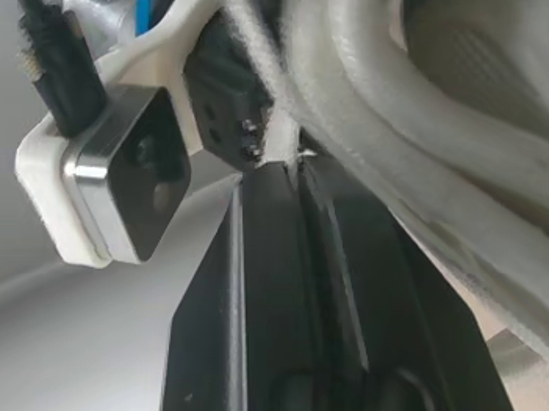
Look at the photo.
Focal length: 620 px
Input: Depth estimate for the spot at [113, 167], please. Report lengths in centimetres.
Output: 15.2 centimetres.
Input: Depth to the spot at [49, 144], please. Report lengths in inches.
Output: That's 6.1 inches.
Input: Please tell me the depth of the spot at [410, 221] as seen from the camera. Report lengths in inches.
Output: Depth: 2.8 inches.
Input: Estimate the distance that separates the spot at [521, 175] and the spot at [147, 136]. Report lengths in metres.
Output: Just about 0.118 metres.
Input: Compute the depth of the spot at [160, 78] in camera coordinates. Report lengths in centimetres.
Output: Somewhere near 17.9 centimetres.
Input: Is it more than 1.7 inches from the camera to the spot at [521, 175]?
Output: yep
